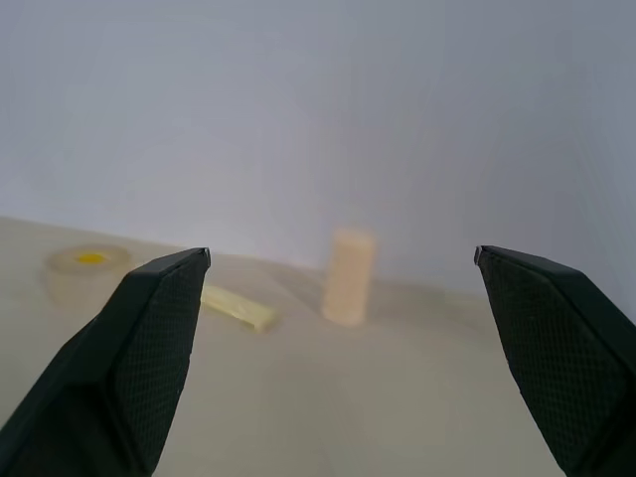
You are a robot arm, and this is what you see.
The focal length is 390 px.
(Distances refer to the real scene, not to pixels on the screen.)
The estimated distance from pixel (539,422) to pixel (158,452) is 7 cm.
The estimated depth of pixel (601,426) from the camera is 6 cm.
Pixel (557,381) is at a depth of 7 cm.
